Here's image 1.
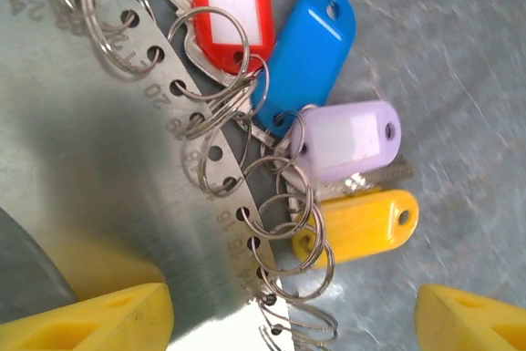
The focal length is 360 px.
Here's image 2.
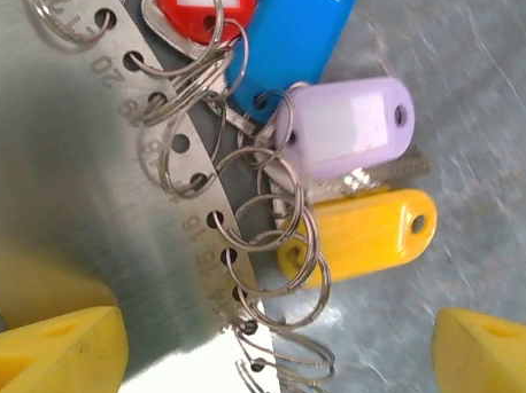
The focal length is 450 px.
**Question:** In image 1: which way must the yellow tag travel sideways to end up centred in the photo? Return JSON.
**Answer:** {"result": "left"}

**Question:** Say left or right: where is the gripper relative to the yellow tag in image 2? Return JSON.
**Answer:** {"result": "left"}

